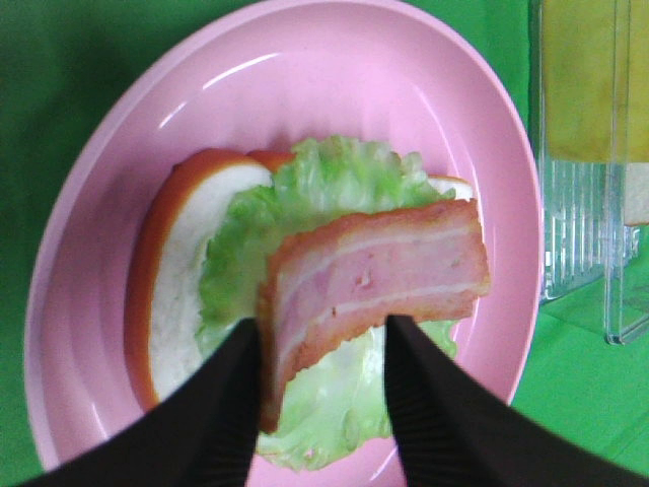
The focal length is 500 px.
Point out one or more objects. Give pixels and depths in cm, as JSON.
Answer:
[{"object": "bacon", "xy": [375, 275], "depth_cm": 17.4}]

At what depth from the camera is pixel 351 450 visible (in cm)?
18.3

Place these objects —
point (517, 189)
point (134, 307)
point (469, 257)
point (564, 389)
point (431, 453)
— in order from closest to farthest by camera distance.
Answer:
point (431, 453)
point (134, 307)
point (469, 257)
point (517, 189)
point (564, 389)

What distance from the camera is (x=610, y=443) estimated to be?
377 millimetres

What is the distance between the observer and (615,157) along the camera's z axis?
0.239m

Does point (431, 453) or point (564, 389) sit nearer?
point (431, 453)

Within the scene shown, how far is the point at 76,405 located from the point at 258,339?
5.8 centimetres

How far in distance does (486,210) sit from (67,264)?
176mm

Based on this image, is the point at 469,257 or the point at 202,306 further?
the point at 469,257

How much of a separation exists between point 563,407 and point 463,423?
0.985 feet

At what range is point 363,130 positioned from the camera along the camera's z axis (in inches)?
7.64

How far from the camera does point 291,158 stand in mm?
160

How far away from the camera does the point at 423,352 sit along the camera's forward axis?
0.319 ft

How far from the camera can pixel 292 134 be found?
17.6 centimetres

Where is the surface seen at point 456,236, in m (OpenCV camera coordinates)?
(0.052, 0.006, 0.194)

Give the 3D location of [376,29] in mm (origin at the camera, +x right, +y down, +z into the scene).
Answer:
(18, -65, 171)

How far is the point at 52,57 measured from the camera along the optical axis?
0.136m

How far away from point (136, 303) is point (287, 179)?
5.7cm
